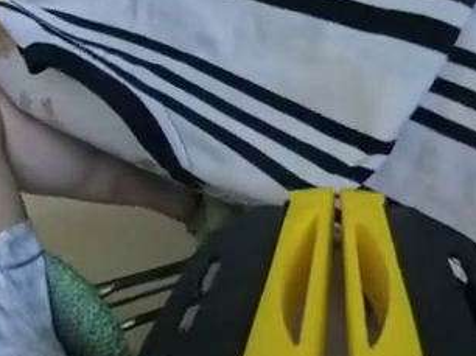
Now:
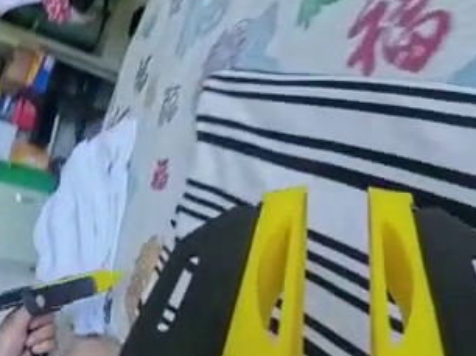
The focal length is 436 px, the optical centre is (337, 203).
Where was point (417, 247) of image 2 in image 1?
moved
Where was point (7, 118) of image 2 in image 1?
out of view
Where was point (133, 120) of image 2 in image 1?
out of view
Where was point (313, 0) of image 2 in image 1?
out of view
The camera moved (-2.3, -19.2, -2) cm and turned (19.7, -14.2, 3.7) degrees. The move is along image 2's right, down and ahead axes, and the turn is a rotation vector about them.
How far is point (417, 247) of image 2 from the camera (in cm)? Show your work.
Same point in image 1: it moved, so can't triangulate
Depth ≈ 9.5 cm
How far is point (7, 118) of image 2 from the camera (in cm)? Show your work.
Same point in image 1: out of view, so can't triangulate
Depth ≈ 202.3 cm
